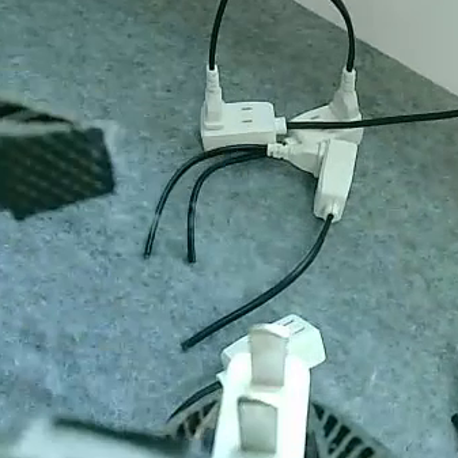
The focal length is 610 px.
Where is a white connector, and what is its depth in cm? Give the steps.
Pixel: (229, 124)
Edges: (201, 109), (268, 102)
Size in pixels = sqrt((268 - 201)^2 + (109 - 102)^2) = 67 px
Physical size ≈ 4.7 cm
Distance = focal length * physical size / size in pixels = 610 * 4.7 / 67 = 42.8 cm
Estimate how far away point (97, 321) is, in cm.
33.3
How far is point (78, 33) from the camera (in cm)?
45.4
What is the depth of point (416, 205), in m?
0.42
